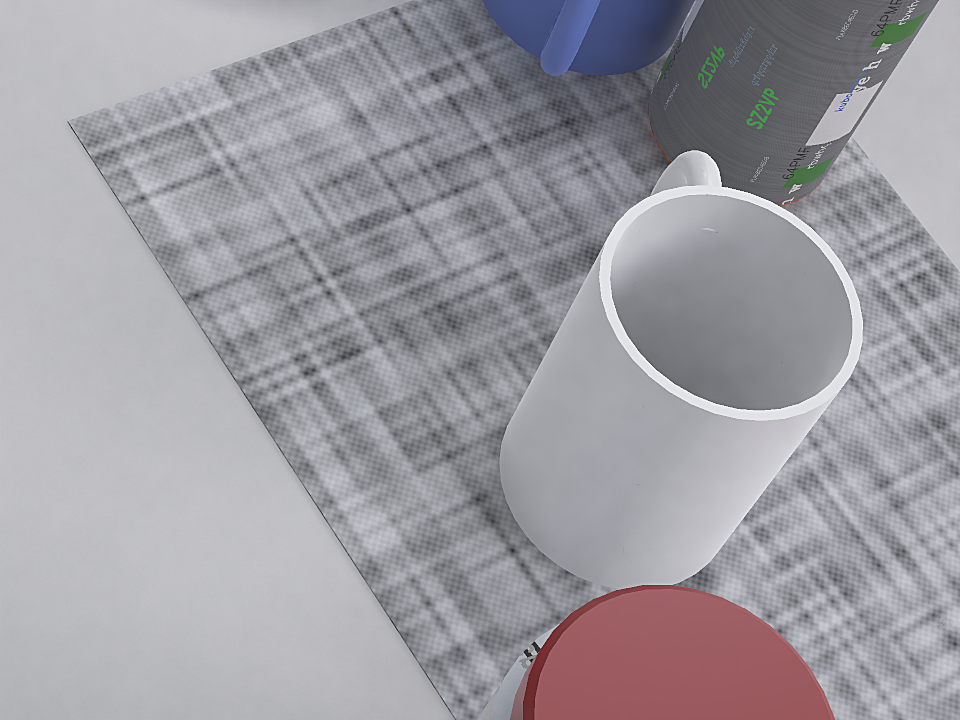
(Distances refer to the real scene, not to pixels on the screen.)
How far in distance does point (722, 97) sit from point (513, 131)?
0.240 feet

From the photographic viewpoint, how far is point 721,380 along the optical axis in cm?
69.1

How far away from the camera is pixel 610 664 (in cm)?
49.0

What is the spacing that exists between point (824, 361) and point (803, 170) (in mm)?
129

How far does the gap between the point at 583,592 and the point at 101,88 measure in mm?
221

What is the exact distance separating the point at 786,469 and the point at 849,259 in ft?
0.294

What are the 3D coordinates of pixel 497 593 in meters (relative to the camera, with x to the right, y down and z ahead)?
(0.005, 0.068, 0.664)

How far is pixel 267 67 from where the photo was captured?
74.4 cm

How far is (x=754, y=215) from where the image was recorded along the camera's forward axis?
2.083 feet

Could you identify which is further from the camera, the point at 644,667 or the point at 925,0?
the point at 925,0

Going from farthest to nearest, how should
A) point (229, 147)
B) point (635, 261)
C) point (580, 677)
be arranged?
point (229, 147) → point (635, 261) → point (580, 677)

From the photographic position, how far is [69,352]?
0.670 meters

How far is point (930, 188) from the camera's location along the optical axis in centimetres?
79.2

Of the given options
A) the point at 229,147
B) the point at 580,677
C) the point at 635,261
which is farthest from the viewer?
the point at 229,147

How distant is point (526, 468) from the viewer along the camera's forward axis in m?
0.663

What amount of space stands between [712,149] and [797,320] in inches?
4.36

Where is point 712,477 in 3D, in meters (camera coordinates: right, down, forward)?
(0.063, 0.032, 0.618)

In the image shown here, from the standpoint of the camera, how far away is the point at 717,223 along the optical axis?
25.23 inches

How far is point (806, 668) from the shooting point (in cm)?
50.2

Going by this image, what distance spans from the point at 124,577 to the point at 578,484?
0.129 meters

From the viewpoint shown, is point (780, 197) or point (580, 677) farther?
point (780, 197)

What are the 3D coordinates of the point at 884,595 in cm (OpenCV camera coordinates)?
(12.3, 7.2, 69.8)

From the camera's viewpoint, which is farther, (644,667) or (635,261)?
(635,261)
